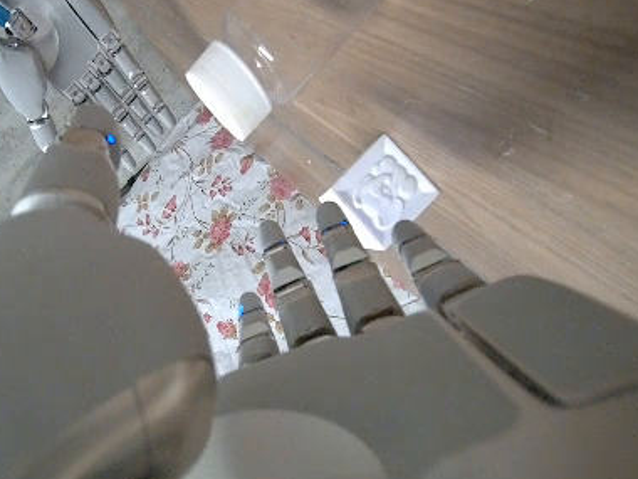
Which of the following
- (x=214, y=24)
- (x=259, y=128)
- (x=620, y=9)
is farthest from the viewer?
(x=259, y=128)

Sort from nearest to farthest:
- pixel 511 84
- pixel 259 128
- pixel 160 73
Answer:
pixel 511 84 < pixel 259 128 < pixel 160 73

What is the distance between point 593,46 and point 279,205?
0.637 meters

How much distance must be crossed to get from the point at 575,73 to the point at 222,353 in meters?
0.644

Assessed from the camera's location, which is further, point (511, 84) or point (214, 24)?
point (214, 24)

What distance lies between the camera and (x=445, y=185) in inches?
10.42

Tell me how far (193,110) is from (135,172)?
21.4 cm

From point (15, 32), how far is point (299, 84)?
317 millimetres

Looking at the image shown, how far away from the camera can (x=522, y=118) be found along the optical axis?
0.569 ft

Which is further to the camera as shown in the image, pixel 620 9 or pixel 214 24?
pixel 214 24

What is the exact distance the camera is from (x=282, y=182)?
766 millimetres

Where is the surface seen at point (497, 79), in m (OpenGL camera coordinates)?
(0.066, 0.057, -0.167)

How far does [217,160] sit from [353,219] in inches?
24.93

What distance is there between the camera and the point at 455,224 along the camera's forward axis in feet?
0.986

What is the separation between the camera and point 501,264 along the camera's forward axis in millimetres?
293

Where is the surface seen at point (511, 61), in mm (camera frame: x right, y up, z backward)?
(66, 59, -155)

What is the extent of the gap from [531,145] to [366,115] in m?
0.116

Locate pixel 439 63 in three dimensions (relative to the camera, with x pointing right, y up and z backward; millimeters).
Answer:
(50, 71, -183)

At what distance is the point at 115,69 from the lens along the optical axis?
35.7 centimetres

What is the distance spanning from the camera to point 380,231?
0.882 feet

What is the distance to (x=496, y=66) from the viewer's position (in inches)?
6.39

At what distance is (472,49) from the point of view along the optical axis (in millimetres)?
164

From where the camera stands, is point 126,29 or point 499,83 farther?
point 126,29
